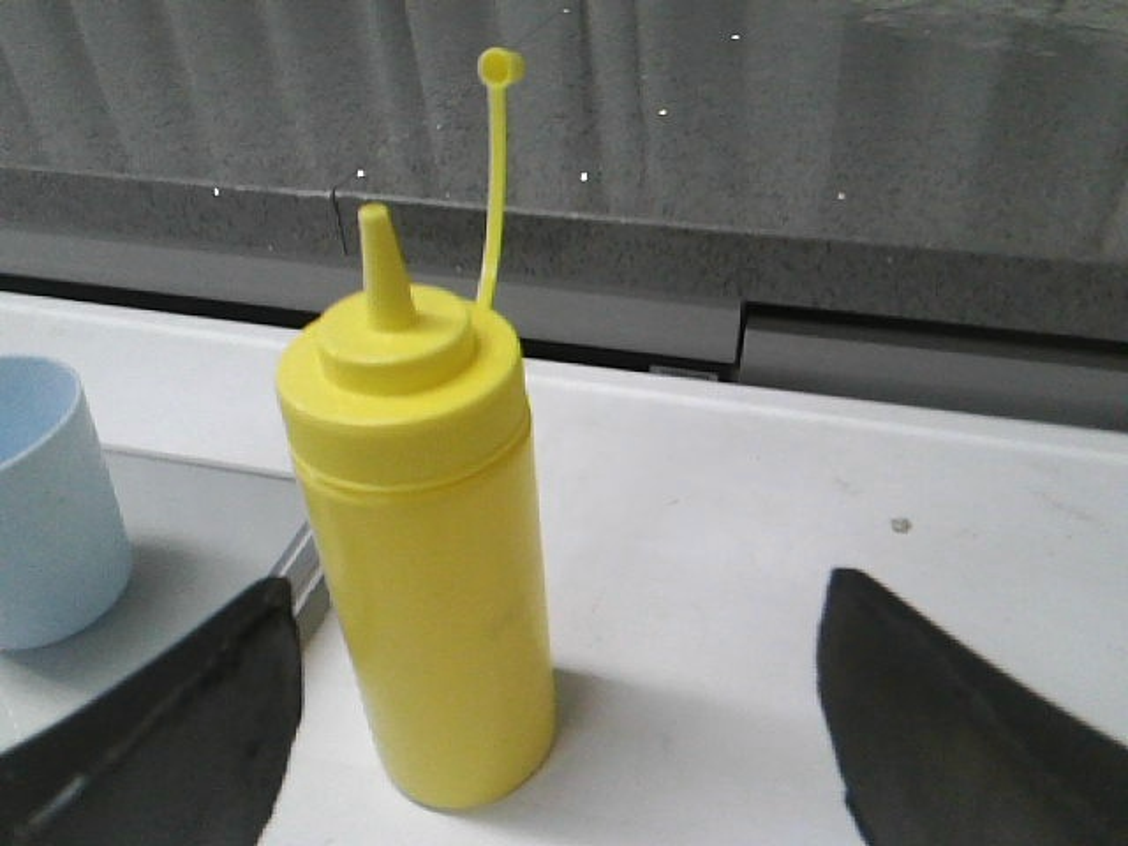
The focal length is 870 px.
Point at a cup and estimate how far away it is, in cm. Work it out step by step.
Location: (64, 545)
Opposite edges: (66, 365), (66, 637)
Span in pixels = 637 - 365 = 272 px
Actual span ≈ 9.3 cm
Distance from the camera = focal length * actual span / span in pixels = 870 * 9.3 / 272 = 29.7 cm
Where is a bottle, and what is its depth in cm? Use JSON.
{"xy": [400, 386], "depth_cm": 19.7}
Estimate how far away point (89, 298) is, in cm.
58.3
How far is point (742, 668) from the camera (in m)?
0.33
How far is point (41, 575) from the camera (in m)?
0.28
